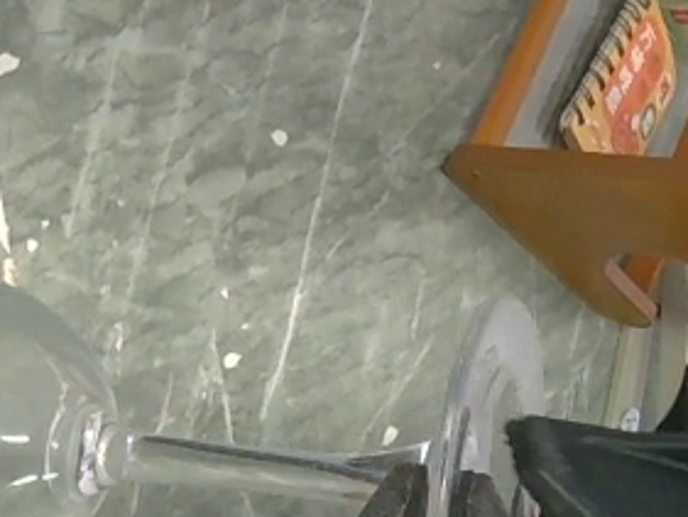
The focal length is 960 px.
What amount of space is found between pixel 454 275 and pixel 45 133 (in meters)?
0.219

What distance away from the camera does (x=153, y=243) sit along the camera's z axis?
38.3 centimetres

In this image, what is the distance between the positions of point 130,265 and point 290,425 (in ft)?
0.353

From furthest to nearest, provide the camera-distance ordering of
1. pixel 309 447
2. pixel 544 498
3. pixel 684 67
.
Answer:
pixel 684 67 > pixel 309 447 > pixel 544 498

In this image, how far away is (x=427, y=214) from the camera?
47.6cm

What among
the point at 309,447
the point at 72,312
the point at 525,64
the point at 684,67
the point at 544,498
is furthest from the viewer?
the point at 684,67

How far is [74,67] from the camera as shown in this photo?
1.167ft

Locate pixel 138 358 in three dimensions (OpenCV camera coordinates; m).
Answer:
(-0.078, 0.040, 0.384)

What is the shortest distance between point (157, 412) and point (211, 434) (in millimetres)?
29

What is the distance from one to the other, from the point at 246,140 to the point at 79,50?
0.074 metres

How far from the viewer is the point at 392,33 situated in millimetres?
447

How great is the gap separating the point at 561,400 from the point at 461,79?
21.1 cm

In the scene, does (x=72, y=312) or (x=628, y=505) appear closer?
(x=628, y=505)

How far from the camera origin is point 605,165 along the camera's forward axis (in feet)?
1.301

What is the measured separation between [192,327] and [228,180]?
0.199ft

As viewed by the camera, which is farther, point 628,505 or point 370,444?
point 370,444

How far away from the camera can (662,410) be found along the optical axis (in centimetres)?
58.3

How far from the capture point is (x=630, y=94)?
54.0 cm

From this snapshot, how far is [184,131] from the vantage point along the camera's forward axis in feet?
1.267

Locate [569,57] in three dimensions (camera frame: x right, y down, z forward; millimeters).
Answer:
(121, -107, 515)

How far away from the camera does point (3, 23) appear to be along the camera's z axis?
1.114 ft

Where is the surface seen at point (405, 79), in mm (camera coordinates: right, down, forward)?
(30, -82, 457)

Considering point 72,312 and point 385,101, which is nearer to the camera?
point 72,312
